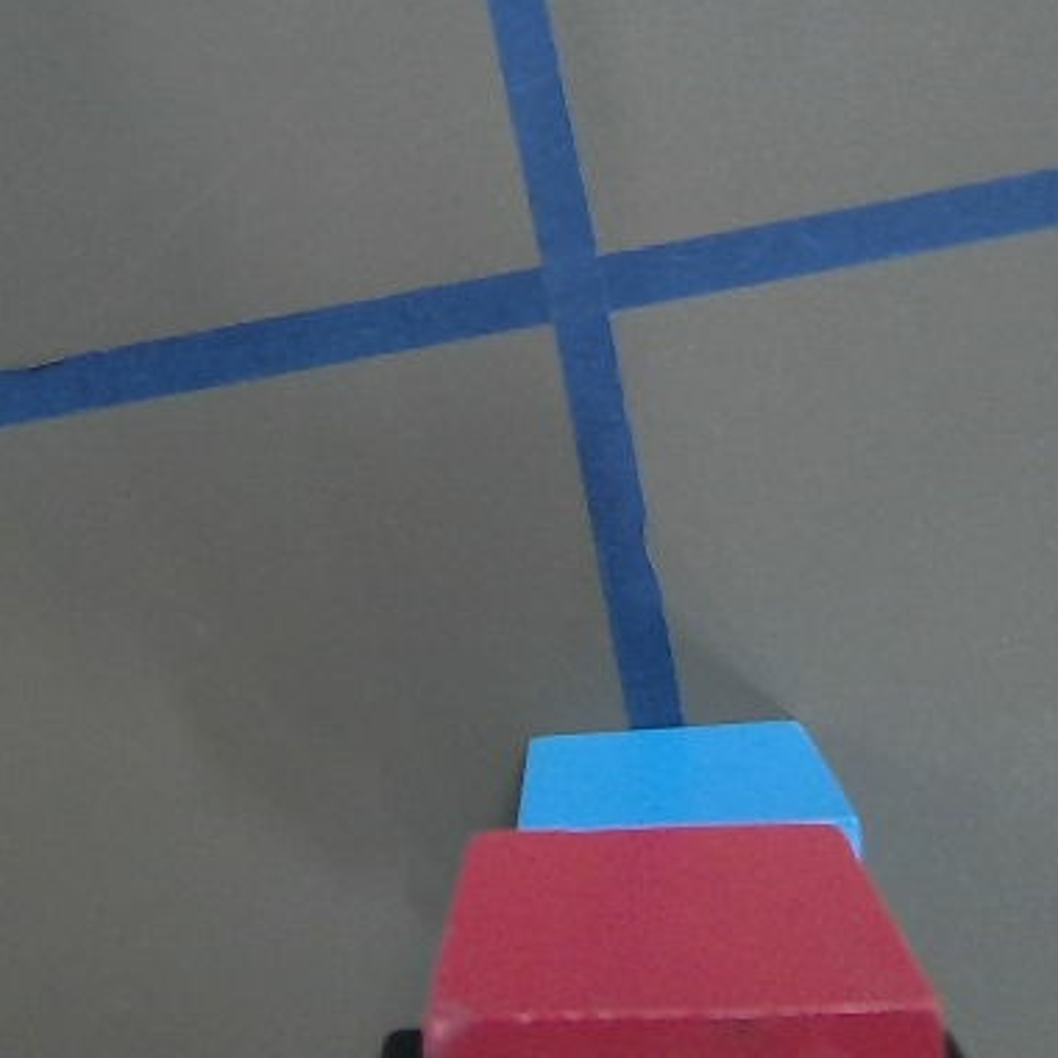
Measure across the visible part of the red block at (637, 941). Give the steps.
Actual size ≈ 4.8 cm
Edge pixels: (444, 941), (903, 941)
Size in pixels = 903 − 444 = 459 px
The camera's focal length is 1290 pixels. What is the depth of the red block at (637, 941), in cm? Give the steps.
Distance from the camera = focal length × actual size ÷ size in pixels = 1290 × 4.8 ÷ 459 = 13.5 cm
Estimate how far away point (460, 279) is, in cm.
22.5
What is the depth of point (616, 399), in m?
0.225
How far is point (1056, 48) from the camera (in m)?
0.223
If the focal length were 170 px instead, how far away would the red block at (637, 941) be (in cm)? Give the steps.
Distance from the camera = focal length × actual size ÷ size in pixels = 170 × 4.8 ÷ 459 = 1.8 cm
